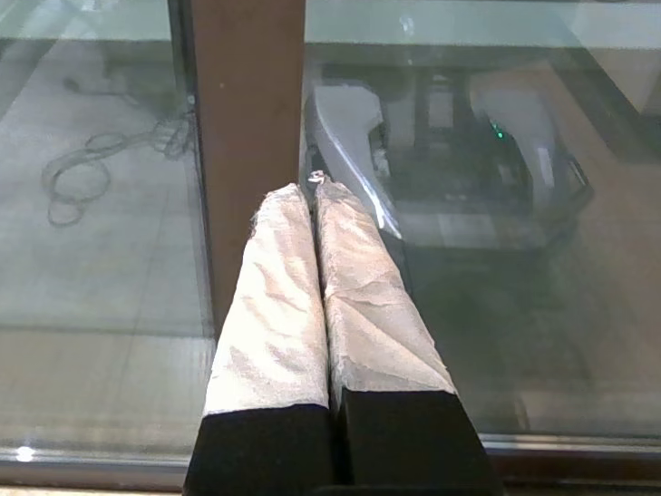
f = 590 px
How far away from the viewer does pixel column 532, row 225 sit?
about 64.6 cm

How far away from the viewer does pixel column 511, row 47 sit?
about 50.6 cm

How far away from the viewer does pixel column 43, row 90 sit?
about 47.5 cm

